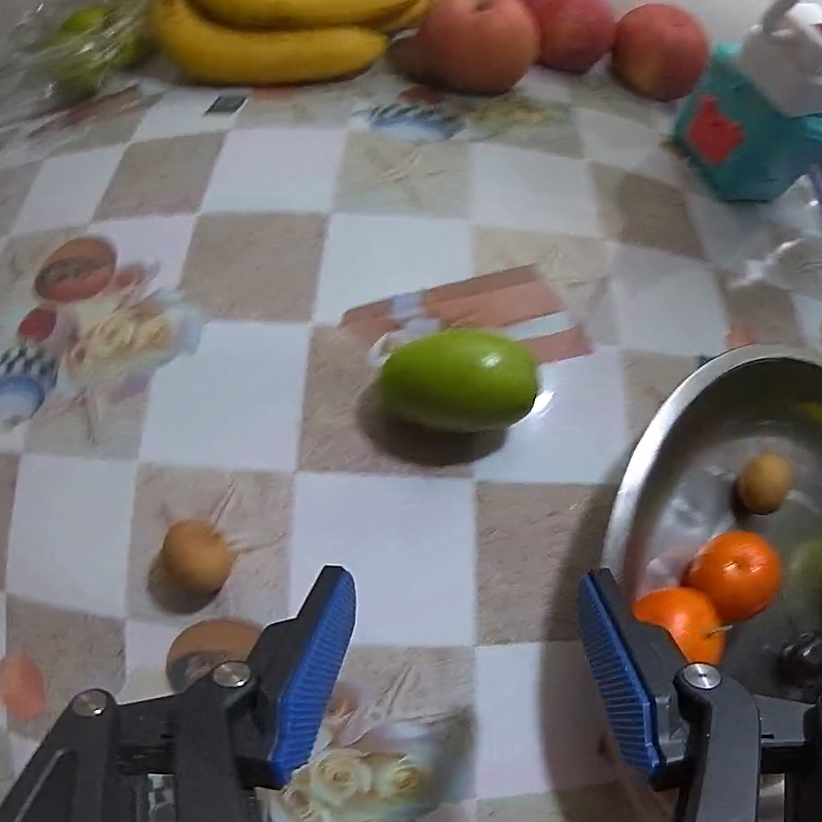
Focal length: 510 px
Pushing the small round brown fruit @ (765, 479) from its right side in the image, would it travel toward the edge or the middle of the photo?
A. the middle B. the edge
=> A
If you stood in front of the camera, facing it, which way, left or right, would you turn your head to look straight at the small round brown fruit @ (765, 479)?
A. left B. right
=> A
